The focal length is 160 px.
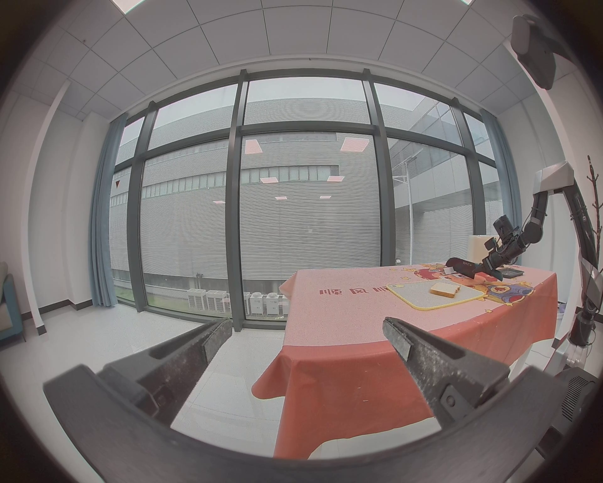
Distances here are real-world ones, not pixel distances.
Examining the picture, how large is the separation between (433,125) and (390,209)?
4.769 ft

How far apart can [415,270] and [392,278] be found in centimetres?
19.4

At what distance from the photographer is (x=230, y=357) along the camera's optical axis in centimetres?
108.9

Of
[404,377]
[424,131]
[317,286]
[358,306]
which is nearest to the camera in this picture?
[404,377]

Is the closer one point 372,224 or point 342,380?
point 342,380

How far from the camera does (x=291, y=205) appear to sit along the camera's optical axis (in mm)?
1535

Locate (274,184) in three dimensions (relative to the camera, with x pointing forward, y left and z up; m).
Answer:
(1.531, 0.252, 0.554)

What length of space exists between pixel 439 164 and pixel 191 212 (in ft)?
9.392

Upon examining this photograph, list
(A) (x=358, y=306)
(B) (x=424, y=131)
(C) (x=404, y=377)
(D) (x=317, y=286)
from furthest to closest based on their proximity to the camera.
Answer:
(B) (x=424, y=131)
(D) (x=317, y=286)
(A) (x=358, y=306)
(C) (x=404, y=377)

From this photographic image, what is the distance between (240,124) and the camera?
1.432 meters

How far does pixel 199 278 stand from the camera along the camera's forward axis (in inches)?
61.42

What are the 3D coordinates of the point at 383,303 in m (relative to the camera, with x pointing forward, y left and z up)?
(0.363, -0.205, -0.154)

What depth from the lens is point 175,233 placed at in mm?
1544

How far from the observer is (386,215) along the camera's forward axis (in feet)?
4.634

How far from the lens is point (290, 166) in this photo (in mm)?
1521

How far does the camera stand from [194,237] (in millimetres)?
1542

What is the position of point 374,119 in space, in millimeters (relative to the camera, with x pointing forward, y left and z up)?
(1395, -779, 1295)

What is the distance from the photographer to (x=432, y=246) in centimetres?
148.8

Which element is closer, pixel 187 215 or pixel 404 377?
pixel 404 377

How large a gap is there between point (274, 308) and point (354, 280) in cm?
121.2

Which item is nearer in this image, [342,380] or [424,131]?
[342,380]

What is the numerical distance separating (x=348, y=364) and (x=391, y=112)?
2303 mm

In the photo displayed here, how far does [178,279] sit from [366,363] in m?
2.037
